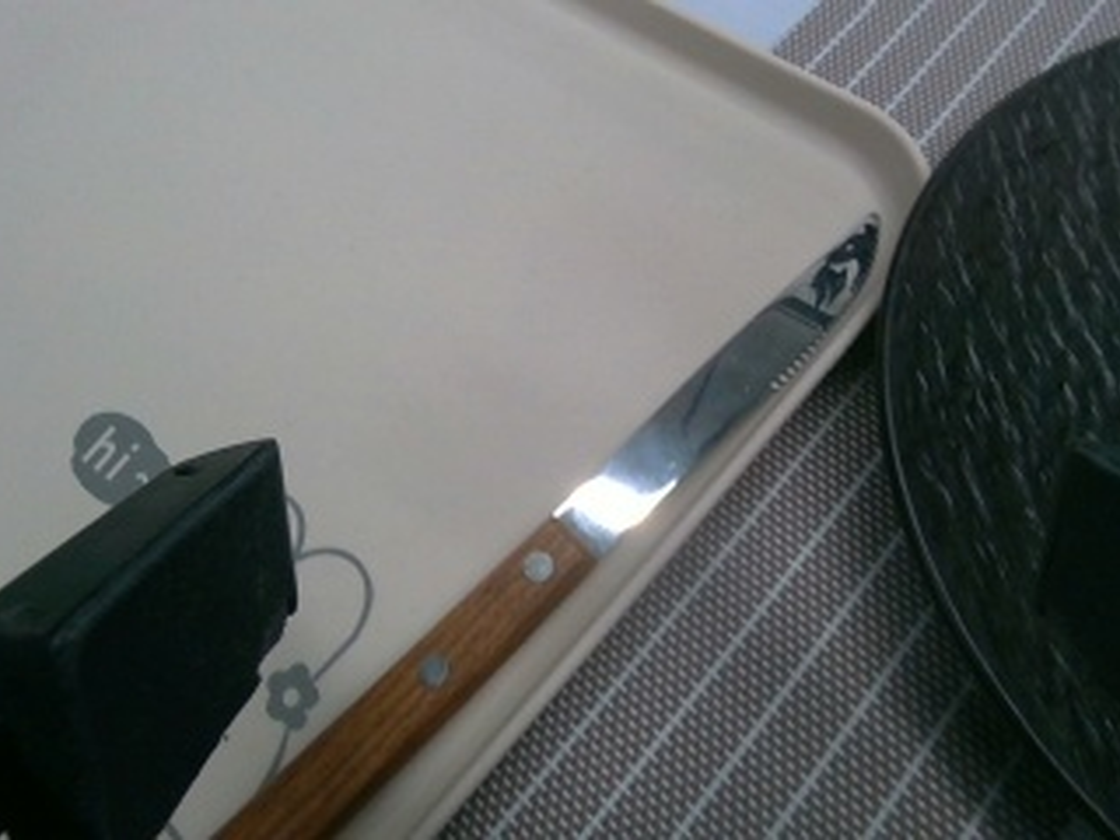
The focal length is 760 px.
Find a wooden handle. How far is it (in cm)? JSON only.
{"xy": [435, 677], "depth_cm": 14.1}
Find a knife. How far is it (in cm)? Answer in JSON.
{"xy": [316, 796], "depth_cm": 13.5}
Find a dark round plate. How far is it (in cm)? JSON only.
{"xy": [1107, 306], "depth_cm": 15.7}
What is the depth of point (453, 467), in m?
0.17
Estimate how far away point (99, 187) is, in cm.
21.1
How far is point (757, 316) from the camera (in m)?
0.17
